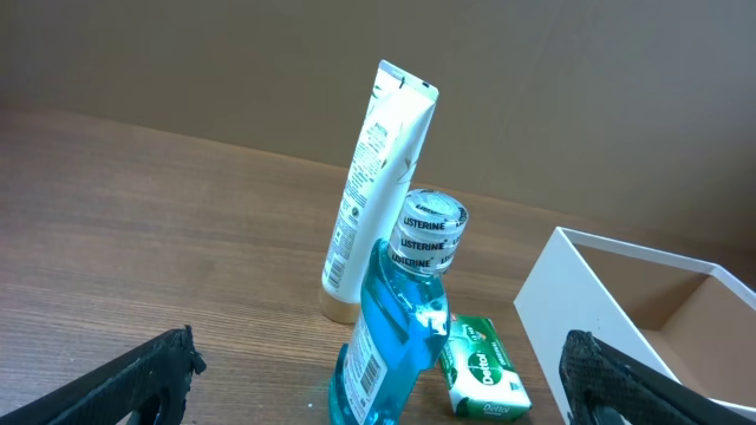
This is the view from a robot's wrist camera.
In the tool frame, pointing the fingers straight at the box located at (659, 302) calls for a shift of 308 millimetres right and 199 millimetres down.
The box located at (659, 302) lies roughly 450 millimetres from the fingertips.
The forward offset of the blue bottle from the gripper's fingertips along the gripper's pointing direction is 70 millimetres.
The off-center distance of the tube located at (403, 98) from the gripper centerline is 17 millimetres right.
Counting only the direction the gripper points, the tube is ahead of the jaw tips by 193 millimetres.
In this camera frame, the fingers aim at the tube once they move up.
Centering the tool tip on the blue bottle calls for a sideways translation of 11 millimetres right.
